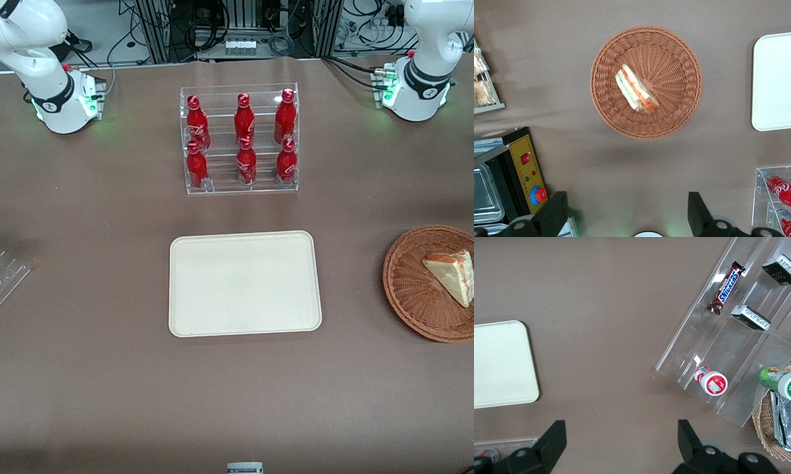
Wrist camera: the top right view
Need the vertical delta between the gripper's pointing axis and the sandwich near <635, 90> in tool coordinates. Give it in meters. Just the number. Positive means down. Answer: -0.091
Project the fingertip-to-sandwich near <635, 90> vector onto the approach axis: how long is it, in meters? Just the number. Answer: 0.343
